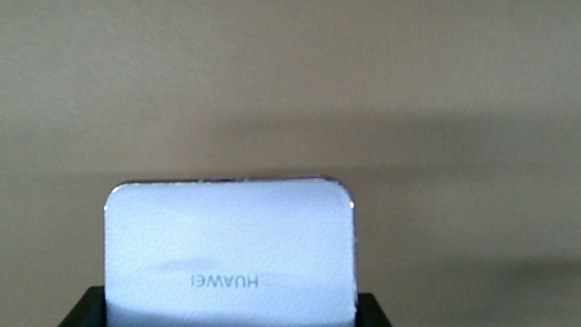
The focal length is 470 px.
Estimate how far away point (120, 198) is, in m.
0.141
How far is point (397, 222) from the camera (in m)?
0.216
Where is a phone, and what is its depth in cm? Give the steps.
Position in the image: (231, 280)
Opposite edges: (106, 303), (355, 300)
Apparent size = √((355 - 106)² + (303 - 300)²) = 249 px
Physical size ≈ 7.3 cm
Depth = focal length × physical size / apparent size = 470 × 7.3 / 249 = 13.8 cm
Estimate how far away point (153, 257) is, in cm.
13.7
